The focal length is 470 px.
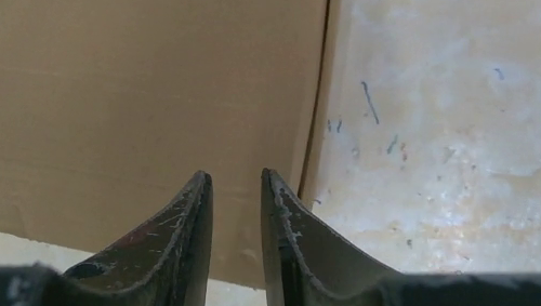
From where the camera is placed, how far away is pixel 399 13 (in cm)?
24.6

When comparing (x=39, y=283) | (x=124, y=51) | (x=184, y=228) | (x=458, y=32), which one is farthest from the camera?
(x=458, y=32)

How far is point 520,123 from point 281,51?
0.131m

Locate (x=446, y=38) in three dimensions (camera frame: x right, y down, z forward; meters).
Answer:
(0.092, -0.060, 0.244)

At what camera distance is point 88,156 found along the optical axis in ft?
0.646

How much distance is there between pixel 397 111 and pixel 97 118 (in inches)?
6.02

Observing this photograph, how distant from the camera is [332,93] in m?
0.258

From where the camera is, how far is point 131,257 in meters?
0.081

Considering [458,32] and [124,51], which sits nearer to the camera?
[124,51]

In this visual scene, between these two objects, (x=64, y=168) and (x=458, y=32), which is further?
(x=458, y=32)

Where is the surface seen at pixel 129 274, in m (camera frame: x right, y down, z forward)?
(-0.022, 0.018, 0.072)

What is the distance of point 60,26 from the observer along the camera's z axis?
222 millimetres

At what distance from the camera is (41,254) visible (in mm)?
302

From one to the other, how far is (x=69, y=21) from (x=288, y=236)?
0.184 m

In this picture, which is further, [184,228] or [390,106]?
[390,106]

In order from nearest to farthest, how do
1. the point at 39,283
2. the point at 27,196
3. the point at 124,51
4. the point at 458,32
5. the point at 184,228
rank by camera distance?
the point at 39,283 < the point at 184,228 < the point at 27,196 < the point at 124,51 < the point at 458,32

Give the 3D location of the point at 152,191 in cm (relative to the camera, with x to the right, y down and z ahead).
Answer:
(-4.8, 1.6, 19.0)

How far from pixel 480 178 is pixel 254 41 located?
0.139 m

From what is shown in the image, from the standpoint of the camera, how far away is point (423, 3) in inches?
9.59

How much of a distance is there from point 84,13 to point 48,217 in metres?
0.102

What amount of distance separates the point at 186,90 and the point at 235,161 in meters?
0.041

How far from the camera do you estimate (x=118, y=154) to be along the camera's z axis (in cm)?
19.7

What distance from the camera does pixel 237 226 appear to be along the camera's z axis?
7.22 inches
